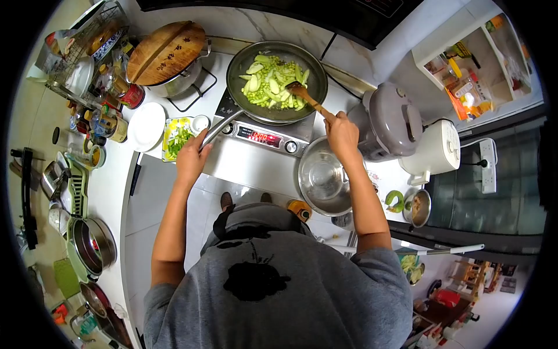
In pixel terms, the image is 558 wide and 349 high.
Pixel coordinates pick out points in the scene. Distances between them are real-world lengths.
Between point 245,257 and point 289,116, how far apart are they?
1.521 feet

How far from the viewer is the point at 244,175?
63.8cm

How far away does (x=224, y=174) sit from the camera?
626 mm

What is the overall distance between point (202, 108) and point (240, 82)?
0.568 ft

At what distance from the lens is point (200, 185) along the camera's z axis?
1364 mm

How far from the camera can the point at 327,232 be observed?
4.827 feet

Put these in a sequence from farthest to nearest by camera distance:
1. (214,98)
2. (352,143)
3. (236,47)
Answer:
(236,47)
(214,98)
(352,143)

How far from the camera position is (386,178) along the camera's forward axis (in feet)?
2.349

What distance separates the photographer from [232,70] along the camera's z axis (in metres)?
0.520

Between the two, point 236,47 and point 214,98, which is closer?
point 214,98

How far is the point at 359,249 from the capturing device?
1.220ft

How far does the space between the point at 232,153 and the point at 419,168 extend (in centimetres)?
86.1

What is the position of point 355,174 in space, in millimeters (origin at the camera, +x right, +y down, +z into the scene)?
(171, 21, 377)

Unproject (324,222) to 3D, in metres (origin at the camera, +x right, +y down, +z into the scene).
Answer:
(0.396, 0.504, 1.474)

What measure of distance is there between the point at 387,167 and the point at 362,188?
48.0 centimetres

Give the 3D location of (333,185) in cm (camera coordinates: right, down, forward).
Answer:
(21.8, 8.4, 69.3)

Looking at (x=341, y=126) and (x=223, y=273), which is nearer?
(x=223, y=273)

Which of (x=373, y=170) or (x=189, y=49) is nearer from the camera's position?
(x=189, y=49)

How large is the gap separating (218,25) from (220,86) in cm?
34.4

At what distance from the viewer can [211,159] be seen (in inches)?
24.47

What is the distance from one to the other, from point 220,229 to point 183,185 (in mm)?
134

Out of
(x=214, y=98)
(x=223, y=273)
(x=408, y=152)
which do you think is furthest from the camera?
(x=214, y=98)

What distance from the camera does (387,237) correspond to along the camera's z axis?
0.348 metres
